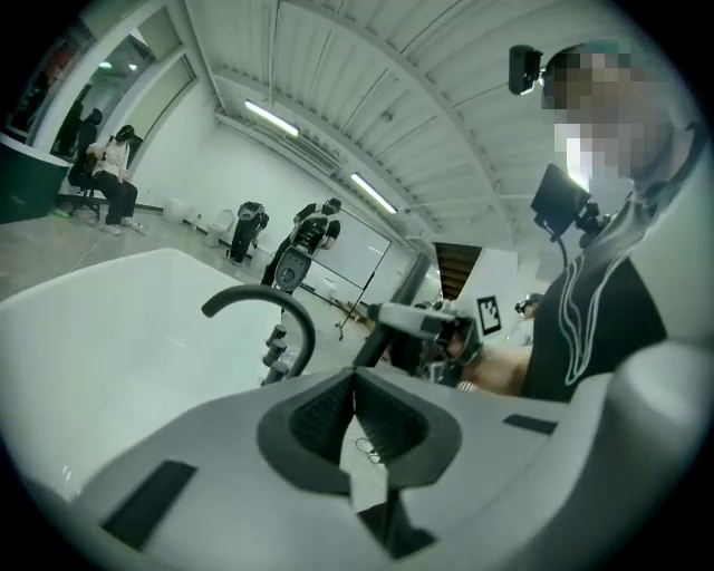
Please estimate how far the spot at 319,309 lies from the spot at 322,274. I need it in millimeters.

Best guess: 1160 mm.

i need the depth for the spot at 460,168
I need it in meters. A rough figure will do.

About 1.61 m.

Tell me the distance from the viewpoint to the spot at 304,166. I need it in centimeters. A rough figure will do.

It's roughly 294 cm from the lens.

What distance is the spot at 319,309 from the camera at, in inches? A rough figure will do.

Maybe 119 in.

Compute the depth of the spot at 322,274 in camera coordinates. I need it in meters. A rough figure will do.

The depth is 3.94 m.

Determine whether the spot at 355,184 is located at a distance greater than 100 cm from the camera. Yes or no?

Yes

